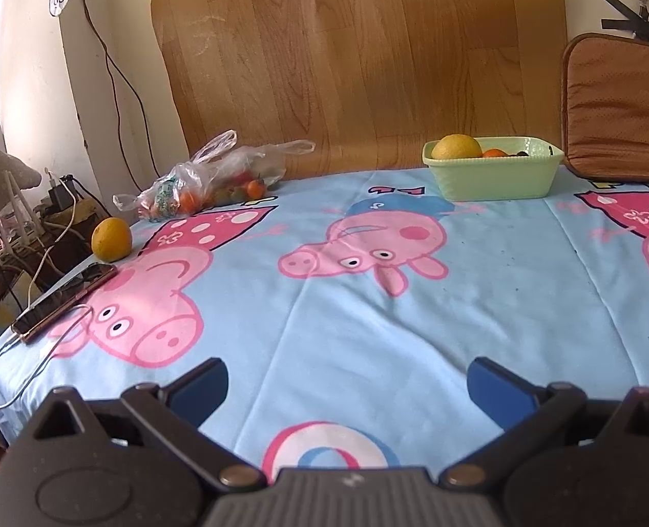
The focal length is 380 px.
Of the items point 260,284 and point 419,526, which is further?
point 260,284

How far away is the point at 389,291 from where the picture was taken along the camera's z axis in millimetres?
253

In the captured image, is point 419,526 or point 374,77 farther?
point 374,77

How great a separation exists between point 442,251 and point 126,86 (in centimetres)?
127.3

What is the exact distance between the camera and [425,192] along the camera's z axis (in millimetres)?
409

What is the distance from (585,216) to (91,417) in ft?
1.210

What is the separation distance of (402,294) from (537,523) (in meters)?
0.208

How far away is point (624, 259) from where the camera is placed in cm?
22.0

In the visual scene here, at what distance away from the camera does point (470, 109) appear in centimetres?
51.3

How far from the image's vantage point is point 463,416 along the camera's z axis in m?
0.155

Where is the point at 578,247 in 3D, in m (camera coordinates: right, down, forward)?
(0.194, -0.014, 0.249)

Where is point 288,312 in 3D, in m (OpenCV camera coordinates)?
(-0.024, 0.033, 0.257)

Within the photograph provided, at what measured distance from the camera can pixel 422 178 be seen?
1.520 ft

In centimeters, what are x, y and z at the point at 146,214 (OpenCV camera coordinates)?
(-27.2, -7.5, 54.1)

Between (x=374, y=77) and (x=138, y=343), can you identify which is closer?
(x=138, y=343)

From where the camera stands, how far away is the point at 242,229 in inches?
16.38

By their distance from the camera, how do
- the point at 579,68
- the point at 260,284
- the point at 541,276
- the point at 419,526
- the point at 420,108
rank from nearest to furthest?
1. the point at 419,526
2. the point at 541,276
3. the point at 260,284
4. the point at 579,68
5. the point at 420,108

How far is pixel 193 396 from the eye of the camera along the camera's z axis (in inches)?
4.22

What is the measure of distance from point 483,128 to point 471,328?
1.392ft

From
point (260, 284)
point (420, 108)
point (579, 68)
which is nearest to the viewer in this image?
point (260, 284)

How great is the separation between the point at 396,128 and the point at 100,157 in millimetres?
1024

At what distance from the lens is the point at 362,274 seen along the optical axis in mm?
279

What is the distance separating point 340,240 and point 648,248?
264 mm
